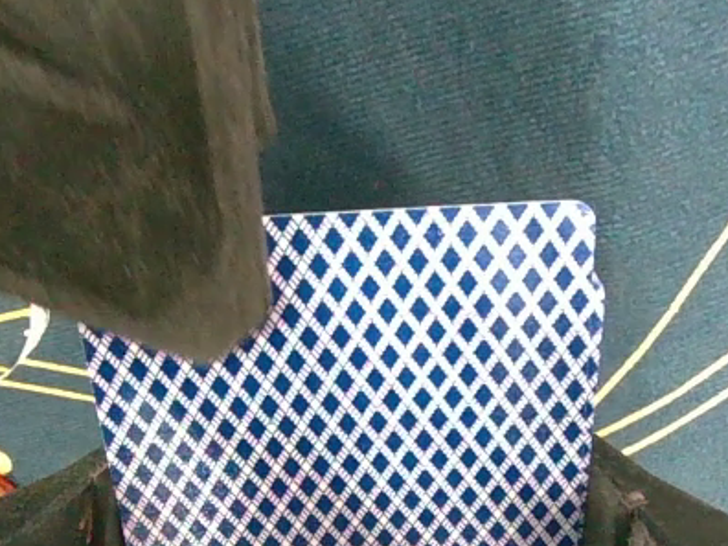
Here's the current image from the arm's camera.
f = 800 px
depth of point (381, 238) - 9.6 cm
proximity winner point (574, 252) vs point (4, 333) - point (574, 252)
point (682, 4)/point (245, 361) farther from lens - point (682, 4)
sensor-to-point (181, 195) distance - 7.8 cm
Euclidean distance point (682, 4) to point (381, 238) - 7.8 cm
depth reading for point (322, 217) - 9.6 cm
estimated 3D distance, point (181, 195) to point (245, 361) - 2.8 cm
